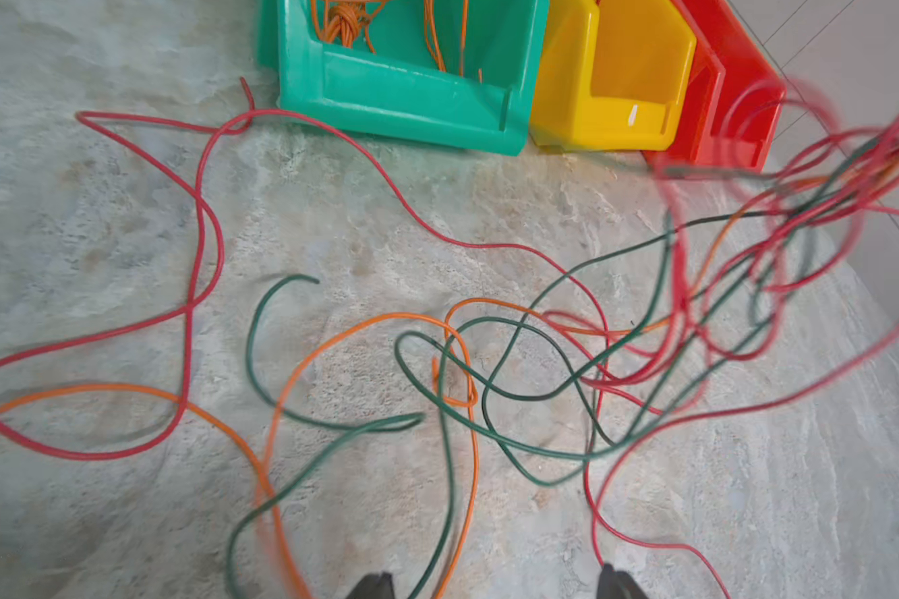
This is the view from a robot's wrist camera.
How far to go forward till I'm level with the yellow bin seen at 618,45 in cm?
It's 32.5 centimetres.

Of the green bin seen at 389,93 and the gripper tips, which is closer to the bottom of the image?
The gripper tips are closer to the bottom edge than the green bin seen at 389,93.

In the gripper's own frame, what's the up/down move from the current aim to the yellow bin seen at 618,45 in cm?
Shift 11.4 centimetres up to line up.

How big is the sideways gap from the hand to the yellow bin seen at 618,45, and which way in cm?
It's 8.9 centimetres to the right.

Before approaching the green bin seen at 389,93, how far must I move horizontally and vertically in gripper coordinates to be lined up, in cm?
The gripper should go 4.7 centimetres to the left and 8.6 centimetres up.

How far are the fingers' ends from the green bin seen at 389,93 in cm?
It's 18.3 centimetres.

